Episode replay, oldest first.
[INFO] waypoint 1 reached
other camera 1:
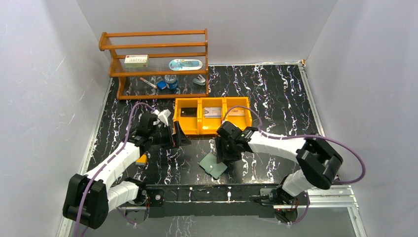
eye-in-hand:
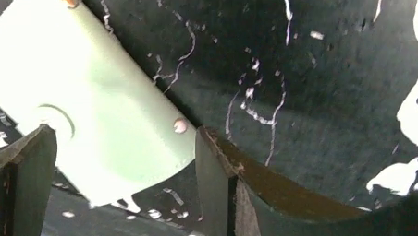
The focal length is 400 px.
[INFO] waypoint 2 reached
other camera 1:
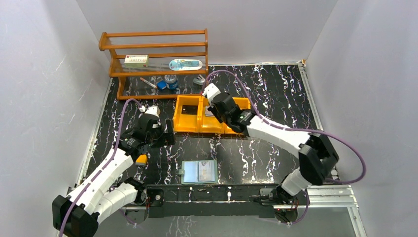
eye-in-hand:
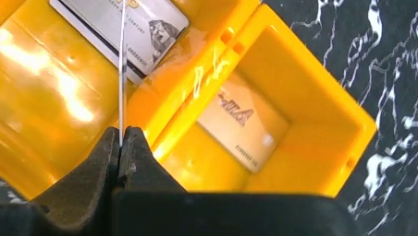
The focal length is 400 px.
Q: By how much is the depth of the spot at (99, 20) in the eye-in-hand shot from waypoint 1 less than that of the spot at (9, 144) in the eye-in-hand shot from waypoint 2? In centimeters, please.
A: 4.3 cm
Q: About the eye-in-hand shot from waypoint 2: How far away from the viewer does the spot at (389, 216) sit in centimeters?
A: 41.0 cm
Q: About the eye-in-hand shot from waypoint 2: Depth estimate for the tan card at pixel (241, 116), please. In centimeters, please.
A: 32.3 cm
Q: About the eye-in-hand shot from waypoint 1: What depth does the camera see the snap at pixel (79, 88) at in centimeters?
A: 17.5 cm
